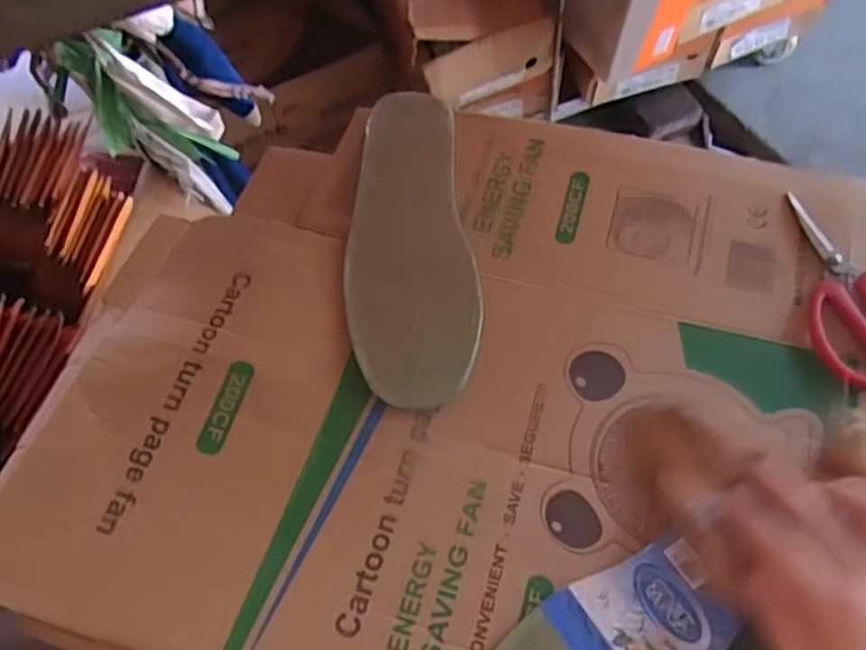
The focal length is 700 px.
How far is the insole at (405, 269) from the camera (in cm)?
47.4
